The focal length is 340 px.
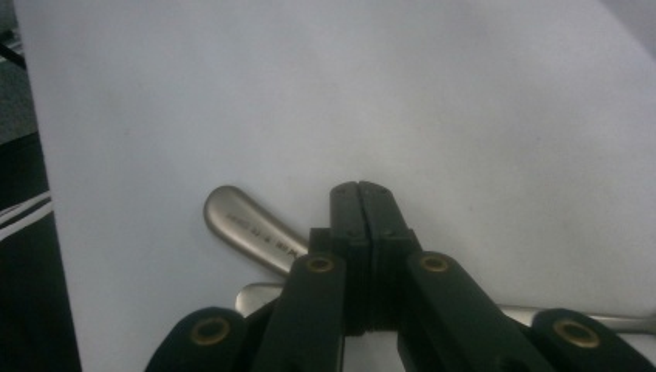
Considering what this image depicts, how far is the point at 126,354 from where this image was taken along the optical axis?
4.44 inches

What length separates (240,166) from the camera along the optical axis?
0.130m

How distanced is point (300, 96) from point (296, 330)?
4.03 inches

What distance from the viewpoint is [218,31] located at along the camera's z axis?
0.149 metres

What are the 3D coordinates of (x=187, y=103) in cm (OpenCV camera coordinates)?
(-5.8, -3.5, 14.0)

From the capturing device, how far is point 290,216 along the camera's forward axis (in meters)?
0.123

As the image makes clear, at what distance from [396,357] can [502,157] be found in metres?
0.079

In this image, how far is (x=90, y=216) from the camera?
12.9 centimetres

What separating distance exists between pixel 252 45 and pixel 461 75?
0.089m

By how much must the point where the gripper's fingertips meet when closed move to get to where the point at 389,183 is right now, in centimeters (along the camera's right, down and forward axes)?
(1.4, -0.7, 1.1)

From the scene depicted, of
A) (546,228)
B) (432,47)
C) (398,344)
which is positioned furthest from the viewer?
(432,47)

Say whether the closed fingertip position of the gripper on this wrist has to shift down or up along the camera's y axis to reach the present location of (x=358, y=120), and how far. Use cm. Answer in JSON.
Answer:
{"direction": "up", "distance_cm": 3.2}

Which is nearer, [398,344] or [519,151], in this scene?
[398,344]

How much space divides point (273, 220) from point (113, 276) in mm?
61

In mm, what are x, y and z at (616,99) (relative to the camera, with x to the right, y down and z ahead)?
(110, -33, 127)

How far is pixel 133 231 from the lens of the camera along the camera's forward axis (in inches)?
4.93

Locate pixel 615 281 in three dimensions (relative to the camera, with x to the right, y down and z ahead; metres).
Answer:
(0.093, 0.031, 0.108)

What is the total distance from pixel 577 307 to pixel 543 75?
8.7 cm

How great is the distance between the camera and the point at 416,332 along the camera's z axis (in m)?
0.064

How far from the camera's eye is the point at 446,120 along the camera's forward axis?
0.129m

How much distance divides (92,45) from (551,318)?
0.194m

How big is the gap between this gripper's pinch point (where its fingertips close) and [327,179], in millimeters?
18

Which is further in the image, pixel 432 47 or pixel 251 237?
pixel 432 47

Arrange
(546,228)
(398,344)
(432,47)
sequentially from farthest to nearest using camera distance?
(432,47) → (546,228) → (398,344)

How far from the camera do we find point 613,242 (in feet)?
0.367

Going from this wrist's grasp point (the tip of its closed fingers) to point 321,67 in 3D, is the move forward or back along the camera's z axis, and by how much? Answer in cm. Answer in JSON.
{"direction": "forward", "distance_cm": 2.8}

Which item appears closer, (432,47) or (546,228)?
(546,228)
